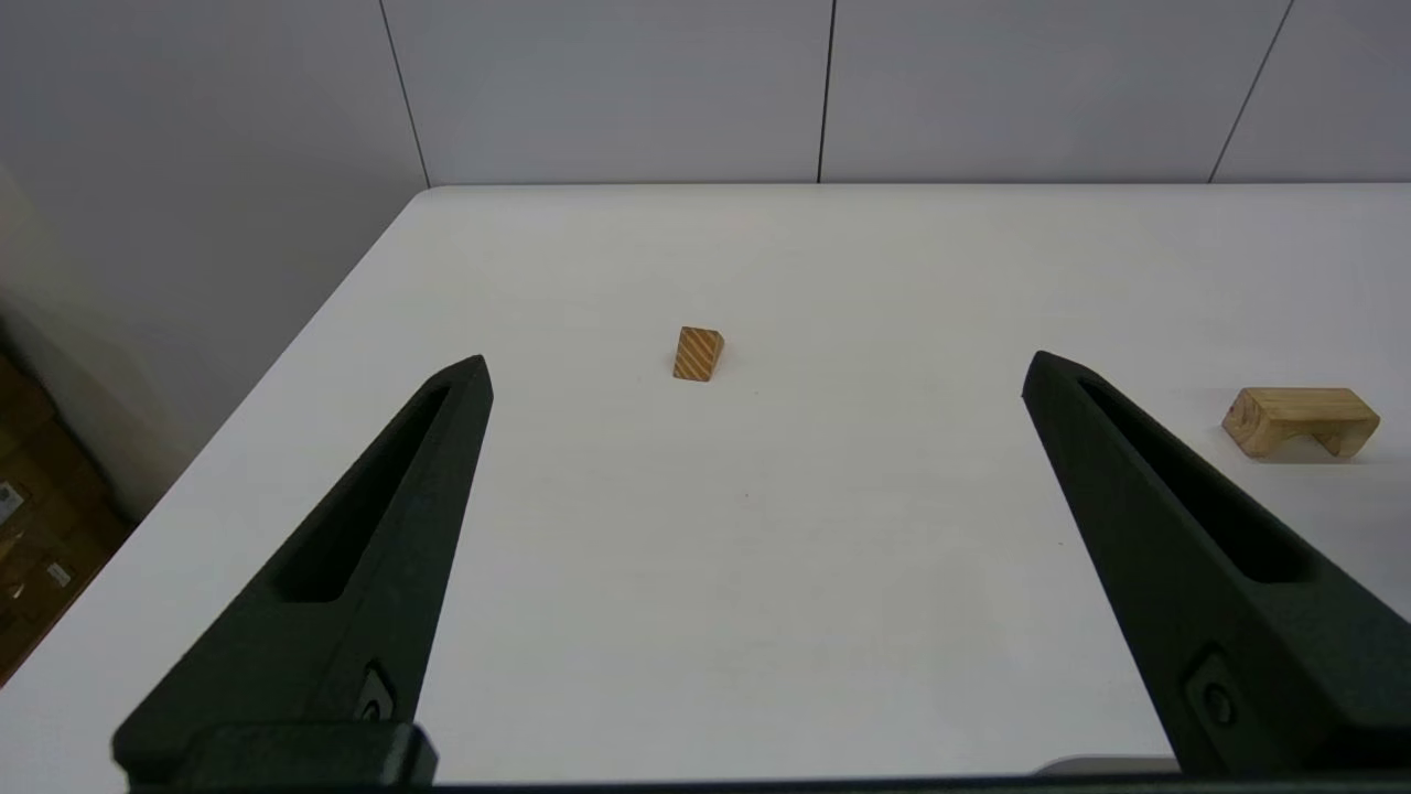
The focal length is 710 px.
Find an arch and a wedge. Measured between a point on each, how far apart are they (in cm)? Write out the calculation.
Arch: pixel (1301, 419), depth ≈ 38.5 cm
Wedge: pixel (697, 353), depth ≈ 46.6 cm
Gap across the image ≈ 33.5 cm
Depth gap = 46.6 - 38.5 = 8.1 cm
Total distance = √(gap across the image² + depth gap²) = √(33.5² + 8.1²) = 34.5 cm
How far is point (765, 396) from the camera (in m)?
0.451
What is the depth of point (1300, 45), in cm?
64.1
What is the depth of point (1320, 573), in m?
0.075
